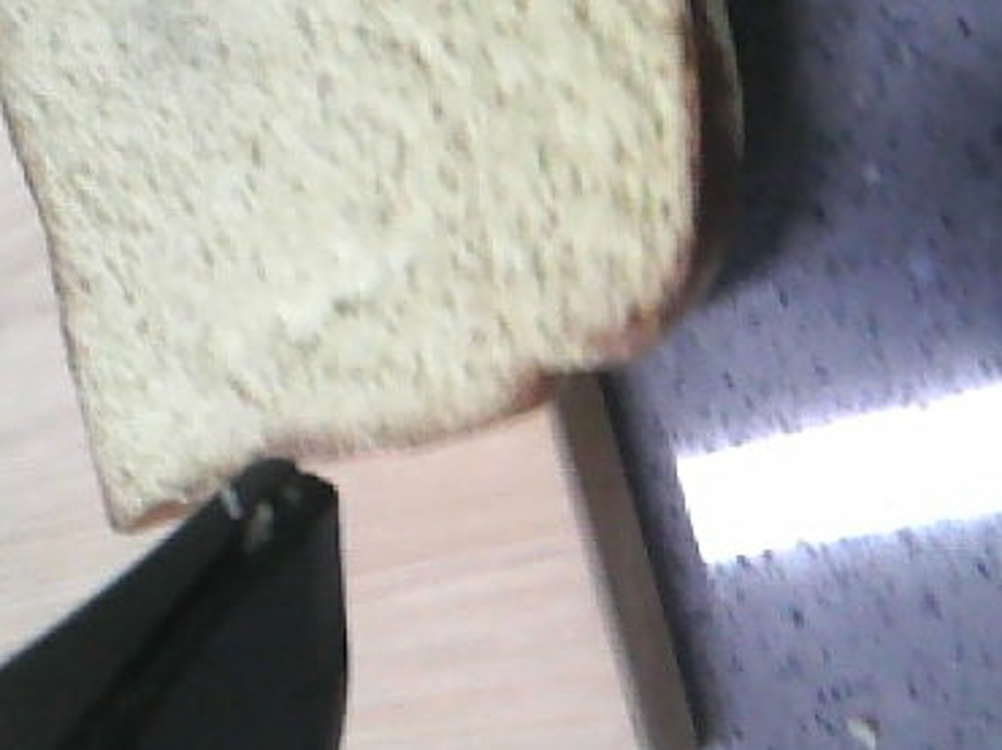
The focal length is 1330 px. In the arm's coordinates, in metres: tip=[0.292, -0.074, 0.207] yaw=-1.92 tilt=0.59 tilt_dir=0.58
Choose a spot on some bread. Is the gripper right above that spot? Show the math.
Bread: pixel (366, 69)
Spot straight below the gripper: (994, 373)
Offset right in the picture ~ -0.092 m
Offset up in the picture ~ 0.051 m
Picture right, in the arm's axes = (cos(yaw), sin(yaw)) = (cos(-1.92), sin(-1.92)) = (-0.342, -0.940)
Picture up, in the arm's axes = (-sin(yaw), cos(yaw)) = (0.940, -0.342)
Move = offset right * picture right + offset up * picture up = -0.092 * (-0.342, -0.940) + 0.051 * (0.940, -0.342) = (0.079, 0.069) m
New position = tip + move = (0.292, -0.074) + (0.079, 0.069) = (0.371, -0.005) m
Distance to move = sqrt(0.079**2 + 0.069**2) = 0.105 m
Lined up (within 0.02 m)? 0.105 >= 0.02, so no
